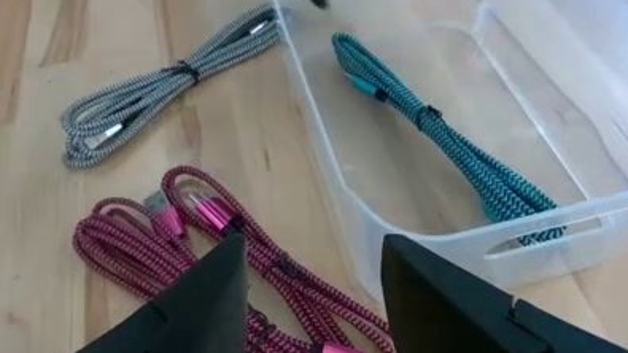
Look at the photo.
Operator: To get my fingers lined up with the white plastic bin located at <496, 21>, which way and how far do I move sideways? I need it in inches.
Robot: right by 5.1 in
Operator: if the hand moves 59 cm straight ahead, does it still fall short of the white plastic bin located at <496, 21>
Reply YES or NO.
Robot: NO
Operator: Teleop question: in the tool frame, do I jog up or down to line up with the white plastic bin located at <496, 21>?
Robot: up
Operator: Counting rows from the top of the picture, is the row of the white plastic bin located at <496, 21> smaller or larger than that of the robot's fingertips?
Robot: smaller
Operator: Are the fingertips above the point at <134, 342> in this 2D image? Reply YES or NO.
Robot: YES
